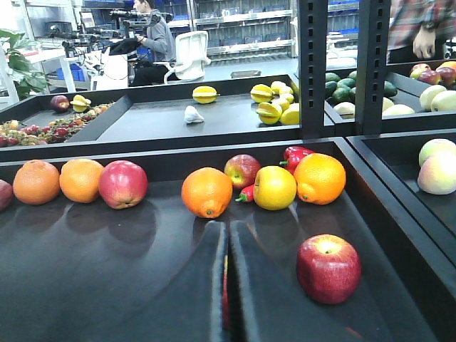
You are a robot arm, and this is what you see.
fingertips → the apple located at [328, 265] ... 33.5 cm
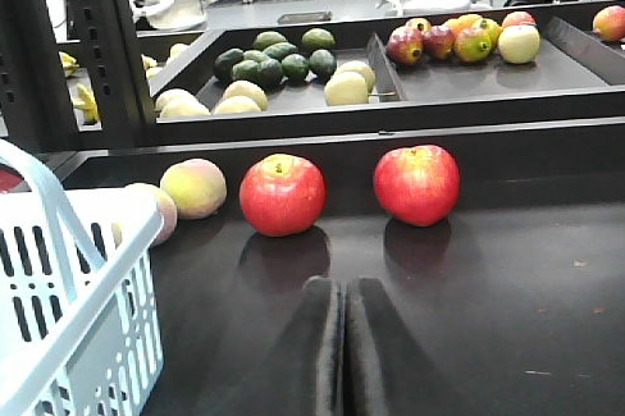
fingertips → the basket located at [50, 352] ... 26.3 cm
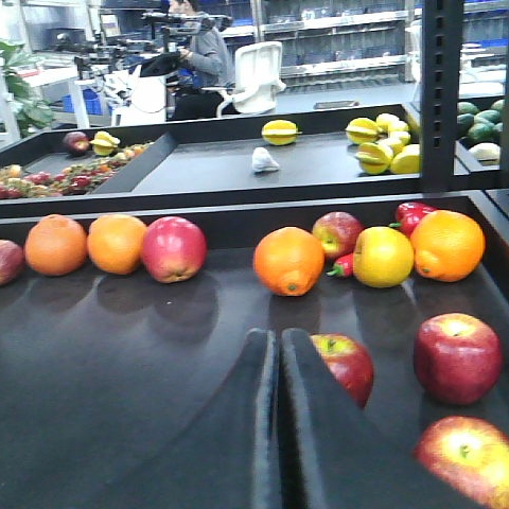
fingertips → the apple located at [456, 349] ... 38.9 cm
